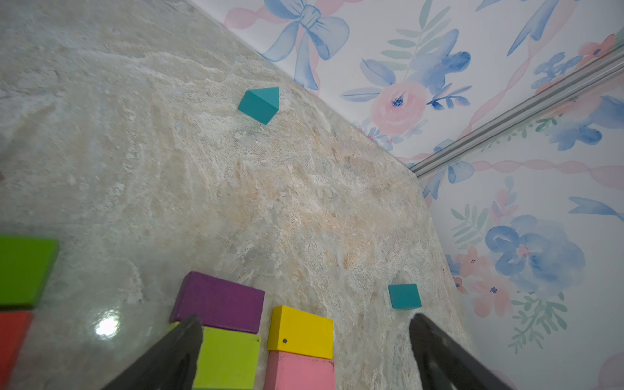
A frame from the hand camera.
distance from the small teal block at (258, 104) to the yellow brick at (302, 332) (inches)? 9.0
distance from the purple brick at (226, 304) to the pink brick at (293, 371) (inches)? 2.8
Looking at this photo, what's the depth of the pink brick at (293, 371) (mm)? 167
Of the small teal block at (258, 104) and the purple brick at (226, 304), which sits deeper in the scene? small teal block
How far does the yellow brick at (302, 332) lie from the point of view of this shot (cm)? 18.5
